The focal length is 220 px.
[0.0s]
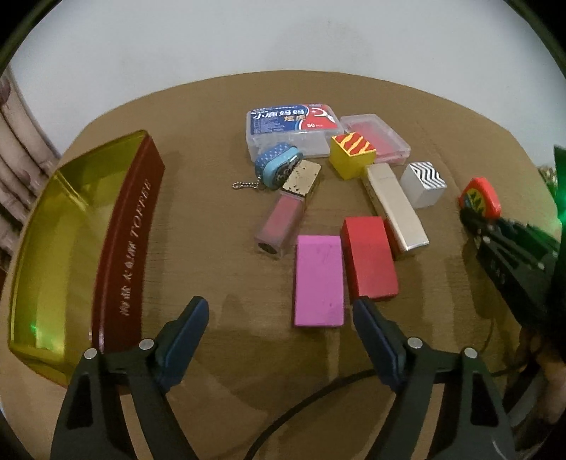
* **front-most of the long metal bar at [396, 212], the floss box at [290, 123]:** the long metal bar
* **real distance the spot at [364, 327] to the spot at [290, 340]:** 0.054 m
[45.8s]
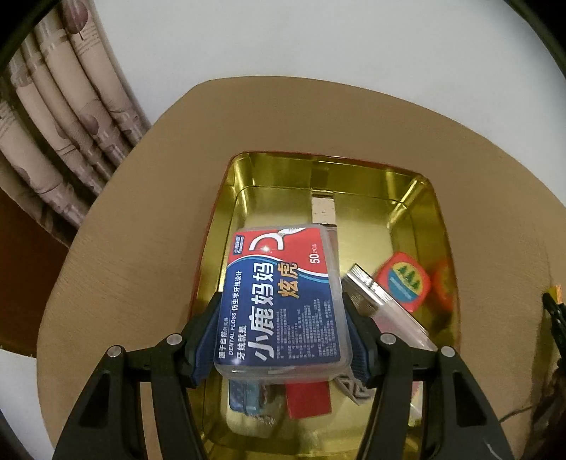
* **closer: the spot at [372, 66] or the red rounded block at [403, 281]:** the red rounded block at [403, 281]
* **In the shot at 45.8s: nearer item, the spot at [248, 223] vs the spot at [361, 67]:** the spot at [248, 223]
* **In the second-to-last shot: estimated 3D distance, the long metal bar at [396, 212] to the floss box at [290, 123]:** 0.118 m
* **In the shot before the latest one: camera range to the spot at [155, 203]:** 0.179 m
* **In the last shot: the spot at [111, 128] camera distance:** 0.441 m
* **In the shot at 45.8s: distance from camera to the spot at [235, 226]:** 0.186 m
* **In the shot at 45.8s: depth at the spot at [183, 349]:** 0.073 m
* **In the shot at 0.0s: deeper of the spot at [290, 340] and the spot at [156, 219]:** the spot at [156, 219]
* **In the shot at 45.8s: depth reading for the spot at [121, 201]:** 0.228 m
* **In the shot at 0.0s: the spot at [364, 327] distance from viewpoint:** 0.087 m
